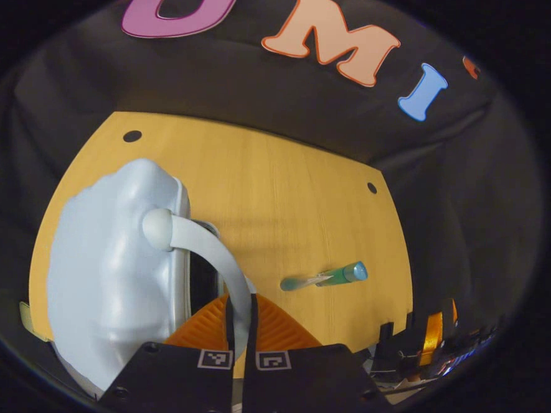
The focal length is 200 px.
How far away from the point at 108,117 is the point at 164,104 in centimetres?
21.4

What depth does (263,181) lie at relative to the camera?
0.53 meters

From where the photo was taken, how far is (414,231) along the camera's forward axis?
803 mm

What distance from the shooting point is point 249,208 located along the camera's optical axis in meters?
0.46

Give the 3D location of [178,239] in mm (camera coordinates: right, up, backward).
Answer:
(-58, -23, -109)

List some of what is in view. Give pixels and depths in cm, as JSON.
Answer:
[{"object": "suitcase", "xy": [118, 275], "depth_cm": 8.1}]

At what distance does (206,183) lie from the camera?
451mm

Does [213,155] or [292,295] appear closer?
[292,295]

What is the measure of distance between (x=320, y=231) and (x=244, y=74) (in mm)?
507

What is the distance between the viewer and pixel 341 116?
54.7 centimetres

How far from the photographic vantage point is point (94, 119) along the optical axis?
0.42 meters

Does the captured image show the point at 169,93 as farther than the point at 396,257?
No

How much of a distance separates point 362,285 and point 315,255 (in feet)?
0.62

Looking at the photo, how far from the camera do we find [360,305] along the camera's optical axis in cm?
45.5

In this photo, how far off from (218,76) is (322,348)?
1.909ft

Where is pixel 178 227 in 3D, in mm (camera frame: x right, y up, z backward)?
(-58, -14, -110)

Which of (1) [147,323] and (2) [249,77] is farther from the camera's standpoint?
(2) [249,77]

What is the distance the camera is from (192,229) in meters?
0.11
